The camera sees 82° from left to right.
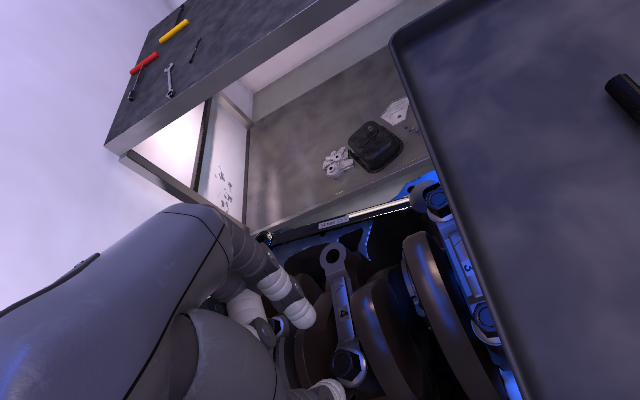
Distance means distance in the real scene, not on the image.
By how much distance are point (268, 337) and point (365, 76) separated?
182.7 centimetres

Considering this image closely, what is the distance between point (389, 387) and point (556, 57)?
0.20 metres

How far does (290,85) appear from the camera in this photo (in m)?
2.38

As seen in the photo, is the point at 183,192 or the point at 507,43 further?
the point at 183,192

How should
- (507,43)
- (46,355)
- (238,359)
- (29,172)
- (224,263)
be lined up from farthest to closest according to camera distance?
(29,172), (507,43), (224,263), (238,359), (46,355)

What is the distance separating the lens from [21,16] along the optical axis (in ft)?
4.06

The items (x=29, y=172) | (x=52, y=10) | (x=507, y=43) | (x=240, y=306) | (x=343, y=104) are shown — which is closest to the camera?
(x=240, y=306)

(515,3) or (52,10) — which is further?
(52,10)

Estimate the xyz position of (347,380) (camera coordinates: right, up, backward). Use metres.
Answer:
(0.015, -0.099, -0.202)

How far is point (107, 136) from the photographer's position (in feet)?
4.17

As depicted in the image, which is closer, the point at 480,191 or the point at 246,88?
the point at 480,191

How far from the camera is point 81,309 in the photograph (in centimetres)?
7.4

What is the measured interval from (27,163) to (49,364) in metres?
1.29

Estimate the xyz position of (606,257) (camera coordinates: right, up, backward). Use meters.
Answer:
(0.115, -0.023, -0.149)

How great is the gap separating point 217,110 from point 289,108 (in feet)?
1.35

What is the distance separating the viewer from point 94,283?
0.08 m

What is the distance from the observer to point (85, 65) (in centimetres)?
139.3

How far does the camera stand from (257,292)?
0.584 ft

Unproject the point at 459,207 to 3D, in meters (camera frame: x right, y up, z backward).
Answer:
(0.070, -0.004, -0.186)

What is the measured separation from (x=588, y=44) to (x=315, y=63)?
2.30 m

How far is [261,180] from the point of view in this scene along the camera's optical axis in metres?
1.87

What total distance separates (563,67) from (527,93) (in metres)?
0.02

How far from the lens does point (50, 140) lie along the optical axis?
3.792 feet
